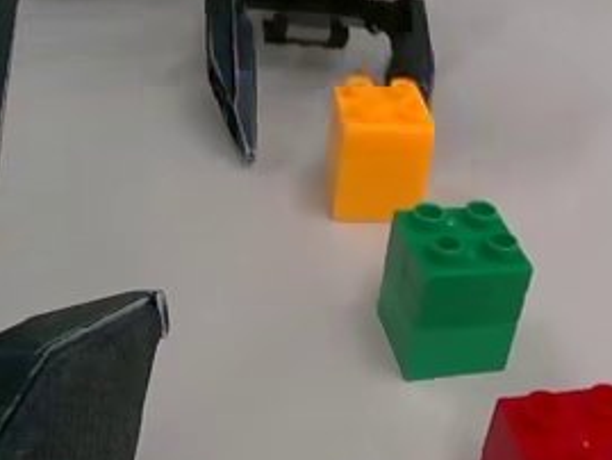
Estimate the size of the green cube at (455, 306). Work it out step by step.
Real size ≈ 4.4 cm
Endpoints: (448, 208), (461, 371)
Size in the image = √((461 - 448)² + (371 - 208)²) = 164 px
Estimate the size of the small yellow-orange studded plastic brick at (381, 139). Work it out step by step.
Real size ≈ 4.3 cm
Endpoints: (381, 85), (381, 219)
Size in the image = 219 - 85 = 134 px
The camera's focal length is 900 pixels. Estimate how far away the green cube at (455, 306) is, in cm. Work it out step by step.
Distance = focal length × real size / size in the image = 900 × 4.4 / 164 = 24.1 cm
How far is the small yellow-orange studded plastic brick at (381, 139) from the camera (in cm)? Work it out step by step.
Distance = focal length × real size / size in the image = 900 × 4.3 / 134 = 28.9 cm
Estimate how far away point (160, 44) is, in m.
0.385
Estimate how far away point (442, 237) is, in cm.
22.9
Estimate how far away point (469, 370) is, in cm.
24.3
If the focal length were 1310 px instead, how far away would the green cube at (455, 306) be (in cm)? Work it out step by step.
Distance = focal length × real size / size in the image = 1310 × 4.4 / 164 = 35.1 cm
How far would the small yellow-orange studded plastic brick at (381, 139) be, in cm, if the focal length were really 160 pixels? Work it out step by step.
Distance = focal length × real size / size in the image = 160 × 4.3 / 134 = 5.1 cm
